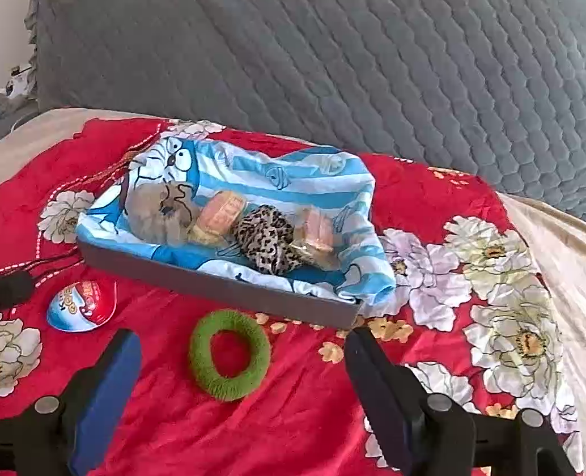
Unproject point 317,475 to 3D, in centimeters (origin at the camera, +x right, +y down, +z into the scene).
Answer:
(2.3, 16.7, 20.4)

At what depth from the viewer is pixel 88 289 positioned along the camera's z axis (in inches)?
10.88

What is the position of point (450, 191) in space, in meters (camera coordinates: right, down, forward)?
(0.257, -0.074, 0.520)

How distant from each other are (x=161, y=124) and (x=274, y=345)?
1.578 ft

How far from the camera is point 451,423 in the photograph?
0.069 meters

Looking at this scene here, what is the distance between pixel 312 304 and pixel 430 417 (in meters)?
0.237

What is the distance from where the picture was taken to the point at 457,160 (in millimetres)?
666

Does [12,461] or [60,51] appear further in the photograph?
[60,51]

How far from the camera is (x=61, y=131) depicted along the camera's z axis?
0.565m

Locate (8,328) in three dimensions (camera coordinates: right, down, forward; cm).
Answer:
(-28.0, 9.2, 25.2)

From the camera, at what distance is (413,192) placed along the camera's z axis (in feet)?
1.662

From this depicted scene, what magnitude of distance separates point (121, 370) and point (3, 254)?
360mm

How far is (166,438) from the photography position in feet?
0.704

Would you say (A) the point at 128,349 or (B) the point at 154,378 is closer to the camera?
(A) the point at 128,349

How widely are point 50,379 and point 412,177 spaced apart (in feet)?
1.827

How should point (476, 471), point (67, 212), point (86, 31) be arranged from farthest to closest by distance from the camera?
point (86, 31)
point (67, 212)
point (476, 471)

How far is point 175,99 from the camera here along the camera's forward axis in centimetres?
67.0

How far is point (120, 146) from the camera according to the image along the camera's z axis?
519mm

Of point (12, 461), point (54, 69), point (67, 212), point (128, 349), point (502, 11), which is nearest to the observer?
point (12, 461)

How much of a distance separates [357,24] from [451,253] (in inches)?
17.80

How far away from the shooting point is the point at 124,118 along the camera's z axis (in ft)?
2.099

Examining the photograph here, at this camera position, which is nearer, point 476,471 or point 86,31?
point 476,471

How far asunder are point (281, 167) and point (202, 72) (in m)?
0.345
